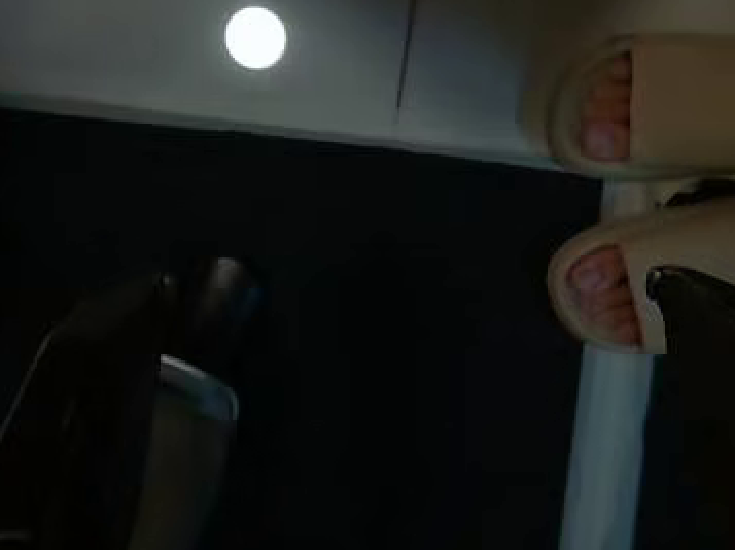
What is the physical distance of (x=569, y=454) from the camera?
649 millimetres

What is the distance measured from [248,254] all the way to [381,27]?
197mm

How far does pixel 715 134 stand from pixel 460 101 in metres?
0.181

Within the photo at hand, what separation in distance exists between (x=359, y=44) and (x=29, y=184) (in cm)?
26.2

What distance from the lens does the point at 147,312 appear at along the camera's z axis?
98 mm

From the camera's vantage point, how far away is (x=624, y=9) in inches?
24.62

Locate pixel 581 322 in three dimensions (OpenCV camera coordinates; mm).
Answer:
(156, 33, 621)

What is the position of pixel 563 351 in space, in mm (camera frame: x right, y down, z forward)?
(147, 56, 644)

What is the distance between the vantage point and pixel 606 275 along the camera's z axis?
60.5 cm

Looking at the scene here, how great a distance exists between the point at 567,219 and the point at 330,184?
0.595 feet

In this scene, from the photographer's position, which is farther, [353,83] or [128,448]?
[353,83]

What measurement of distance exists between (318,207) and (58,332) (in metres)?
0.533

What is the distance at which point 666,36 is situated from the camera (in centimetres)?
58.7

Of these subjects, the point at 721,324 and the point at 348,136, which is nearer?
the point at 721,324

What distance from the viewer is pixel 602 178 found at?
61.2 centimetres

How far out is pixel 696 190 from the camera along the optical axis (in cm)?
62.4

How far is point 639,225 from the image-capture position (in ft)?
1.990

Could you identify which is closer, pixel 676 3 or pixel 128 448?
pixel 128 448

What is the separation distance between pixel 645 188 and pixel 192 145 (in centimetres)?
33.8

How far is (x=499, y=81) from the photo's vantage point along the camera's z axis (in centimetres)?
62.3

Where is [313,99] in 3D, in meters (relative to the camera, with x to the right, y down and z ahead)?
(-0.040, -0.131, 0.613)
